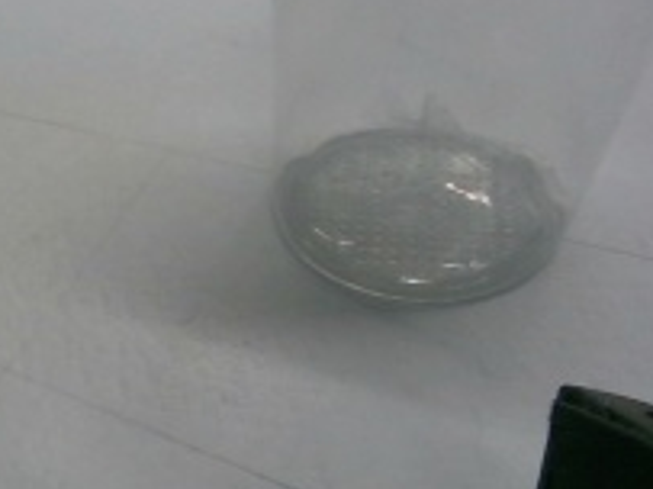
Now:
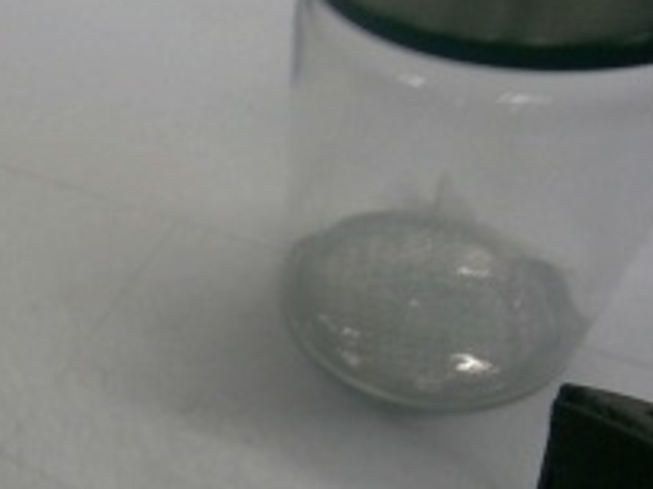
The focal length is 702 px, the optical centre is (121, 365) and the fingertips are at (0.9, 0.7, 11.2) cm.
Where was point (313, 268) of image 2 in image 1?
[305, 186]
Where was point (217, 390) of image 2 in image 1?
[215, 301]
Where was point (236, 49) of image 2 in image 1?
out of view
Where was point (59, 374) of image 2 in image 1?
[61, 296]
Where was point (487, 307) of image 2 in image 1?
[473, 210]
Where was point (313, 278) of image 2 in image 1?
[305, 195]
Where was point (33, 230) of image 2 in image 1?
[29, 167]
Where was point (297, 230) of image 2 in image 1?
[286, 151]
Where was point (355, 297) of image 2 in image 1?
[347, 210]
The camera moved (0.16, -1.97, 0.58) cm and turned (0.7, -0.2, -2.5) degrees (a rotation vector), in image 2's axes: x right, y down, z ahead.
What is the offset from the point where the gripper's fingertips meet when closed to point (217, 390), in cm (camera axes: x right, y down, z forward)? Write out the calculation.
Same point in image 1: (215, 301)
Lens distortion: small
With the camera's turn undone = (215, 301) rotated by (-0.7, 0.2, 2.5) degrees = (220, 314)
Shift in y = 314 − 390 = -76 px
Pixels from centre = 314 − 365 = -51 px
Depth = (focal length × move down − pixels from centre × move ahead) ÷ shift = (702 × (-1.97) − (-51) × 0.58) ÷ (-76) = (-1382.94 − (-29.58)) ÷ (-76) = -1353.36 ÷ (-76) = 17.8 cm
Right of the camera = (x − centre x) × depth ÷ focal length = (217 − 121) × 17.8 ÷ 702 = 2.4 cm
Down from the camera = (y − centre y) × depth ÷ focal length = (390 − 365) × 17.8 ÷ 702 = 0.6 cm
From the fingertips = (right, down, depth) − fingertips = (2.4, 0.6, 17.8) − (0.9, 0.7, 11.2) = (1.5, -0.1, 6.6) cm
Would the fingertips close on that exact spot? no
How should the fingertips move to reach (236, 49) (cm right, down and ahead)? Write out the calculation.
Same point in image 1: out of view, so can't triangulate
Estimated depth ≈ 27.0 cm
Right of the camera = (x − centre x) × depth ÷ focal length = (236 − 121) × 27.0 ÷ 702 = 4.4 cm
Down from the camera = (y − centre y) × depth ÷ focal length = (49 − 365) × 27.0 ÷ 702 = -12.2 cm
From the fingertips = (right, down, depth) − fingertips = (4.4, -12.2, 27.0) − (0.9, 0.7, 11.2) = (3.5, -12.9, 15.8) cm
Would the fingertips close on that exact spot? no
